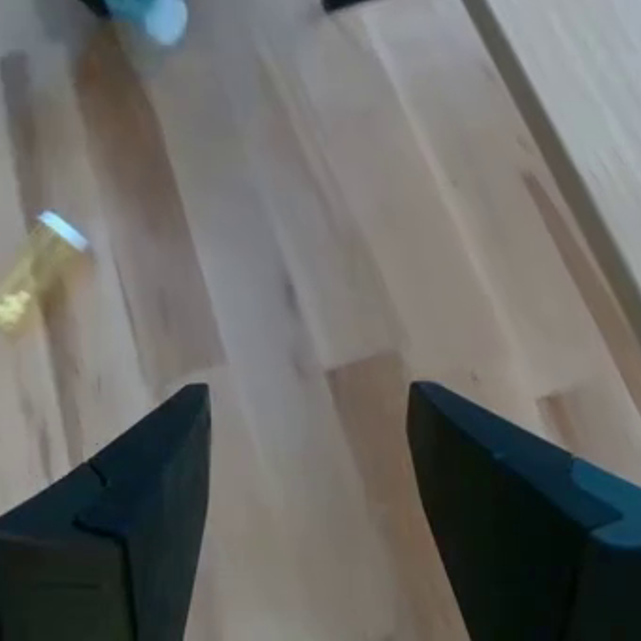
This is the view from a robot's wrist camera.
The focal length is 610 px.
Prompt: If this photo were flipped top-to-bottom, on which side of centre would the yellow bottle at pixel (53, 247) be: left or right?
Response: Left

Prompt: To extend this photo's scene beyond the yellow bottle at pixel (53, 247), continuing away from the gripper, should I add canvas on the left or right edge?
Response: Left

